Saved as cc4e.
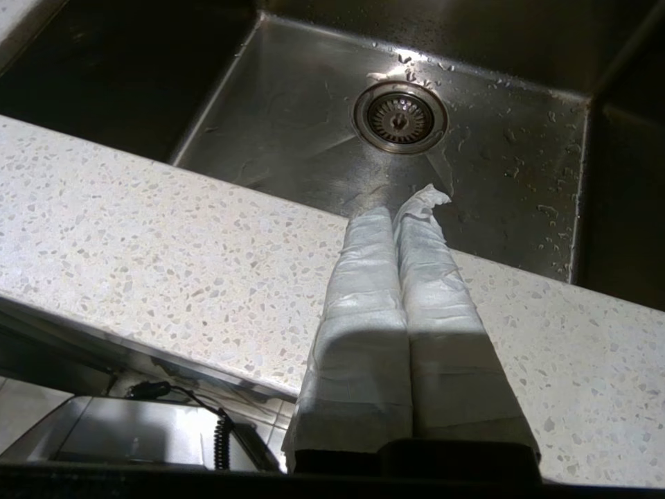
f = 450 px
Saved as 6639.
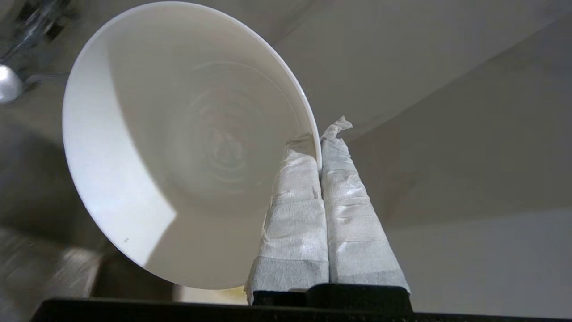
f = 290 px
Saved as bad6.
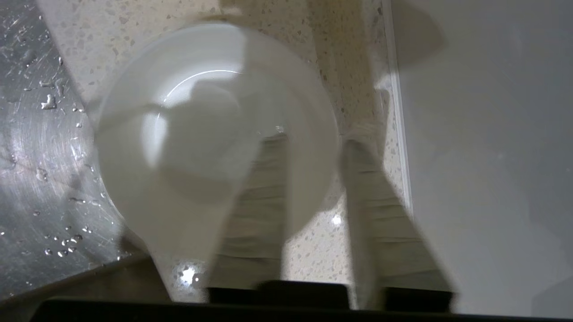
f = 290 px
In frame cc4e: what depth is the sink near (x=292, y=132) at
approx. 58.0 cm
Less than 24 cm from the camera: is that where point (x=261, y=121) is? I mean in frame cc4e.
no
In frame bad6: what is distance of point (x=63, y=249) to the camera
approx. 36.8 cm
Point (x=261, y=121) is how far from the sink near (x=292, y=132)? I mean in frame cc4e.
approx. 4.4 cm
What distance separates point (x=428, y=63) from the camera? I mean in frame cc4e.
approx. 63.6 cm
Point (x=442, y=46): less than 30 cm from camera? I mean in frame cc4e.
no
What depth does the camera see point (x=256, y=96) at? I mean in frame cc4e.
approx. 60.5 cm
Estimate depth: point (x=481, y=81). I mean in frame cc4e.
approx. 62.0 cm
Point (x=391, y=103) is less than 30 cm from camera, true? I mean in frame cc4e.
no
